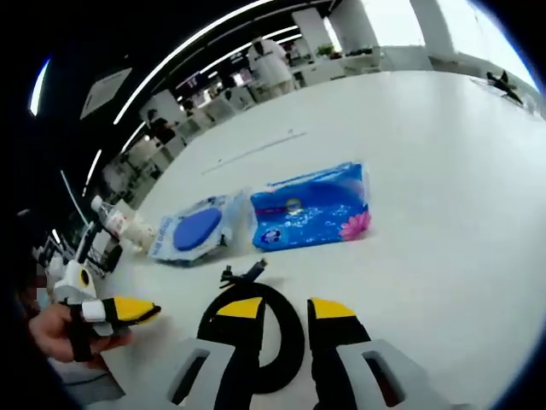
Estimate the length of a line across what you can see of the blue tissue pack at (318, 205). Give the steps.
Physical size ≈ 12.4 cm
Edges: (254, 215), (365, 198)
Size in pixels = √((365 - 254)² + (215 - 198)²) = 112 px
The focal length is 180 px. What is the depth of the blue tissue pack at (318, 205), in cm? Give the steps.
Distance = focal length · physical size / size in pixels = 180 · 12.4 / 112 = 19.9 cm
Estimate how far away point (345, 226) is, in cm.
16.7
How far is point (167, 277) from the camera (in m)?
0.233
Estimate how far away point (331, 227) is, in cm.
17.4
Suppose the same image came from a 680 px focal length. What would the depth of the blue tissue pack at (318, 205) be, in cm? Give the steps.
Distance = focal length · physical size / size in pixels = 680 · 12.4 / 112 = 75.3 cm
